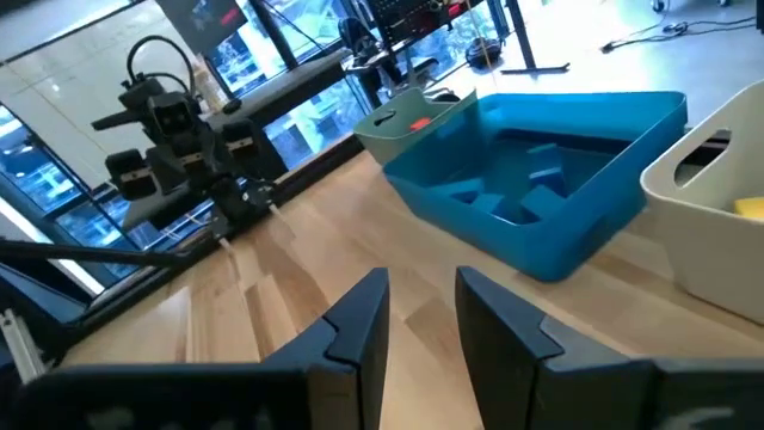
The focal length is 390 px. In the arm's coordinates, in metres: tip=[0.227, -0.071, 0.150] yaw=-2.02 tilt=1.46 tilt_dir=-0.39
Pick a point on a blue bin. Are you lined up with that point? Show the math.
Blue bin: at (611, 130)
Going straight down, the gripper lands: below the image
Offset right in the image ~ 0.173 m
Offset up in the image ~ 0.292 m
Image right, in the arm's axes = (cos(yaw), sin(yaw)) = (cos(-2.02), sin(-2.02)) = (-0.434, -0.901)
Image up, in the arm's axes = (-sin(yaw), cos(yaw)) = (0.901, -0.434)
Move = offset right * image right + offset up * image up = 0.173 * (-0.434, -0.901) + 0.292 * (0.901, -0.434) = (0.188, -0.283) m
Target = tip + move = (0.227, -0.071) + (0.188, -0.283) = (0.415, -0.354) m
Distance to move = sqrt(0.188**2 + (-0.283)**2) = 0.340 m
Lined up (within 0.02 m)? 0.340 >= 0.02, so no
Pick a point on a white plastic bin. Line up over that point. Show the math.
White plastic bin: at (712, 239)
Going straight down, the gripper lands: below the image
Offset right in the image ~ 0.124 m
Offset up in the image ~ 0.083 m
Image right, in the arm's axes = (cos(yaw), sin(yaw)) = (cos(-2.02), sin(-2.02)) = (-0.434, -0.901)
Image up, in the arm's axes = (-sin(yaw), cos(yaw)) = (0.901, -0.434)
Move = offset right * image right + offset up * image up = 0.124 * (-0.434, -0.901) + 0.083 * (0.901, -0.434) = (0.021, -0.148) m
Target = tip + move = (0.227, -0.071) + (0.021, -0.148) = (0.248, -0.219) m
Distance to move = sqrt(0.021**2 + (-0.148)**2) = 0.149 m
Already lined up (within 0.02 m)? 0.149 >= 0.02, so no
